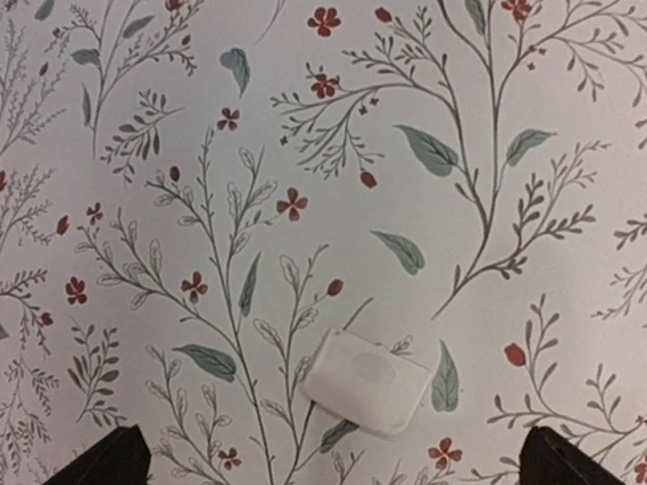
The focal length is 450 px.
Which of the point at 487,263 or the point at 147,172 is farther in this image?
the point at 147,172

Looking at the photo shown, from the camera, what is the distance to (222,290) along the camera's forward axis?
0.687 feet

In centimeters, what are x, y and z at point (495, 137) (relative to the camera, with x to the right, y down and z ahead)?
(7.5, -4.6, 18.6)

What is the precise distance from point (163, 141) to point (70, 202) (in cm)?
7.1

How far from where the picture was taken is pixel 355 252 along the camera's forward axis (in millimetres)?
197

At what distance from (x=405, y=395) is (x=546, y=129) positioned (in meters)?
0.133

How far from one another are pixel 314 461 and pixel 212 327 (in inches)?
3.14

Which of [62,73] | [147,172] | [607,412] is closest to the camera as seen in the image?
[607,412]

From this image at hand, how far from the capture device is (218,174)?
0.213 m

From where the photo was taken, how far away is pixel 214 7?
0.721 ft

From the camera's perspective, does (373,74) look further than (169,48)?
No

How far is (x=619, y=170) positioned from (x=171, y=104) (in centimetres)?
22.3

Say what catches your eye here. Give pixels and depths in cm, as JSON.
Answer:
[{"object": "table cover", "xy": [534, 64], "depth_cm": 18.3}]

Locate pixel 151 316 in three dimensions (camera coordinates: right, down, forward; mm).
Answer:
(-87, 38, 217)

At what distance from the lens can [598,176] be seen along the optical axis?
175mm

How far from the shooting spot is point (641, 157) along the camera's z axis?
0.170 m

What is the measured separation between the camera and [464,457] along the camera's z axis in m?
0.181

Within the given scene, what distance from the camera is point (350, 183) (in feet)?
0.652
